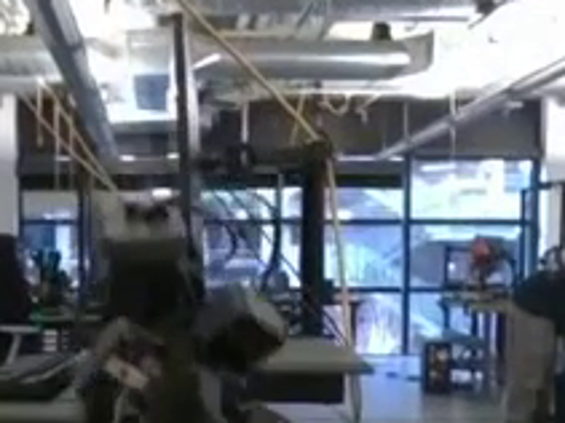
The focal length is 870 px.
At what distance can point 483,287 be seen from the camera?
5704 mm

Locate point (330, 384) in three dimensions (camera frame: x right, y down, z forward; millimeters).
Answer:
(68, 256, 1286)

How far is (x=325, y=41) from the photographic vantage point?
556.4 cm

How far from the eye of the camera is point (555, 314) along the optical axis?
486.4cm

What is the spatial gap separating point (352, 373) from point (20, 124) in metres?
4.60

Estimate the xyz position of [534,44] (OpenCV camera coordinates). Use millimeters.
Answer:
(1473, -979, 5650)

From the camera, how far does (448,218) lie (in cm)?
579.5

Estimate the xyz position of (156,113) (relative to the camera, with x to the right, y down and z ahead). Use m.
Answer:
(-0.802, -0.601, 5.481)

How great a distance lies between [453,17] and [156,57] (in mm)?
1724

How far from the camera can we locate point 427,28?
18.428 ft

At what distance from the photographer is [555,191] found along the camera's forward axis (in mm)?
5811

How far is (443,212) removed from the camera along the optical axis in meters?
5.80

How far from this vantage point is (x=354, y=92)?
5.80 metres

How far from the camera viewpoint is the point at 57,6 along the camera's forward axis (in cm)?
397.0
